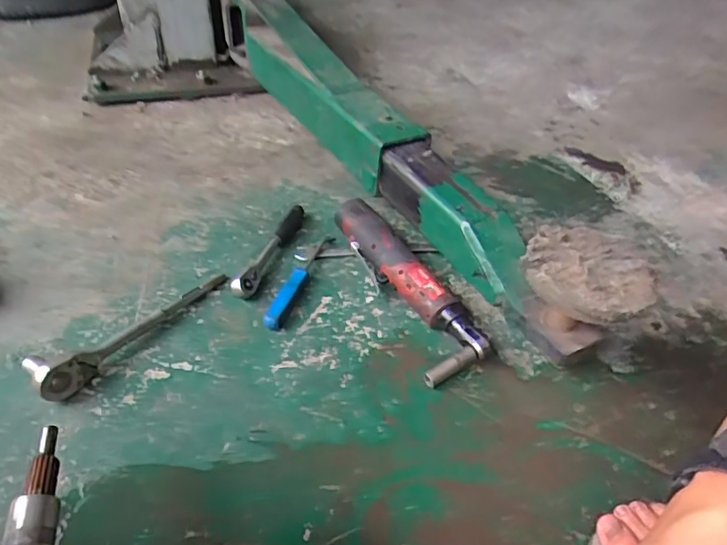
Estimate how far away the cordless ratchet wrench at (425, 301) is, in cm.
67.2
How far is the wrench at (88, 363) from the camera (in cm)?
61.4
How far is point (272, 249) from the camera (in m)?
0.717
